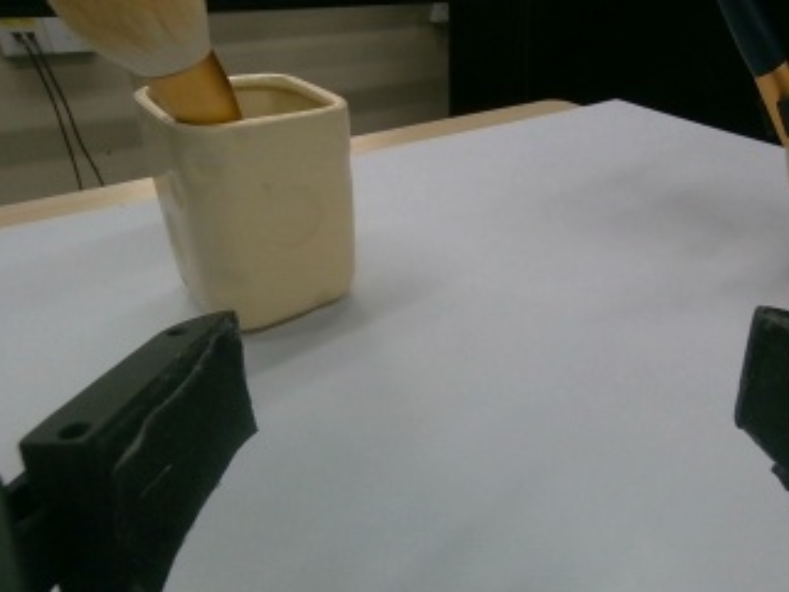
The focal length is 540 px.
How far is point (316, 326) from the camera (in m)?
0.284
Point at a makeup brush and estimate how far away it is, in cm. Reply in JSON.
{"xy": [149, 33], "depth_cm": 17.5}
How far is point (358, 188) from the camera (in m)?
0.436
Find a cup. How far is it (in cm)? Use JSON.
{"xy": [252, 176], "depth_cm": 23.0}
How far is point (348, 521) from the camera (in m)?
0.192
